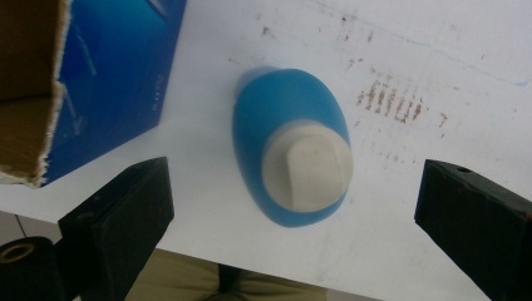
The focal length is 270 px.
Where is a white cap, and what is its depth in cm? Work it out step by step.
Location: (308, 158)
Edges: (262, 166), (351, 166)
Span in pixels = 351 − 262 = 89 px
Physical span ≈ 3.0 cm
Depth = focal length × physical span / span in pixels = 270 × 3.0 / 89 = 9.1 cm
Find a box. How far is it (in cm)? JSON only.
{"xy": [87, 49], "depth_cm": 11.1}
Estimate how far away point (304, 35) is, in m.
0.255
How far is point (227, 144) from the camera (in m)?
0.276
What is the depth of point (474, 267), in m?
0.073
